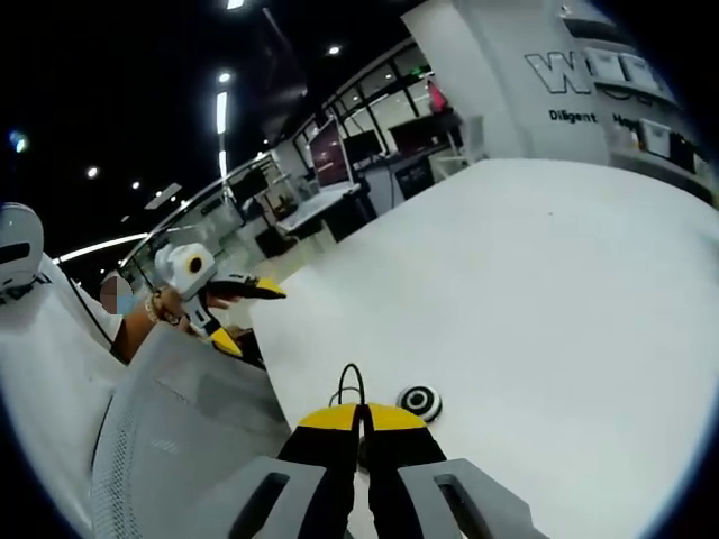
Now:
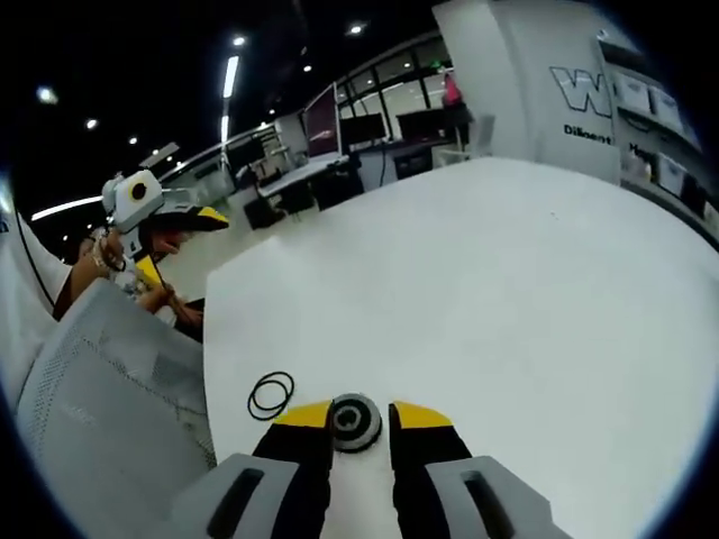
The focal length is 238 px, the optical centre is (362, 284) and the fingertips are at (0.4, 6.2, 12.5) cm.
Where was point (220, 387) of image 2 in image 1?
[296, 404]
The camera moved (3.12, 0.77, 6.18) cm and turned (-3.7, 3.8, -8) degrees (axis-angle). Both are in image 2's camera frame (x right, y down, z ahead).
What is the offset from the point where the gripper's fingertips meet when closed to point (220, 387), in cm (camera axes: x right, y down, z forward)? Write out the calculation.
Match in image 1: (296, 404)
Lens distortion: too large to triangulate
Depth by eye ≈ 20.3 cm
Right of the camera ≈ -15.1 cm
Down from the camera ≈ 11.0 cm
From the fingertips = (right, down, depth) - fingertips = (-15.1, 11.0, 20.3) - (0.4, 6.2, 12.5) = (-15.5, 4.8, 7.8) cm
Is that point where the fingertips would close? no
